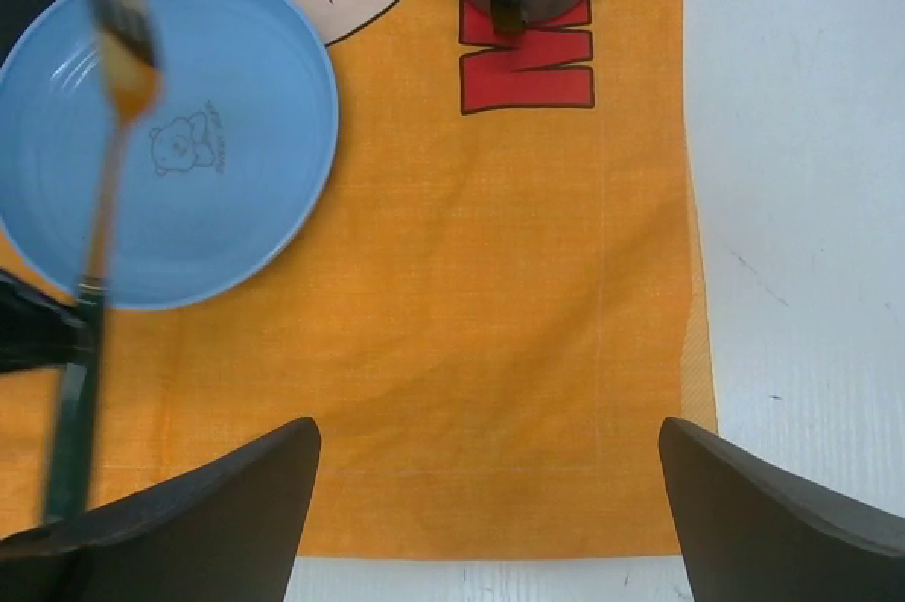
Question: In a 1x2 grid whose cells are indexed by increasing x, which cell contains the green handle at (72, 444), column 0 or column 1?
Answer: column 0

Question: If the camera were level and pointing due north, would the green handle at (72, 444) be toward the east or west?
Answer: west

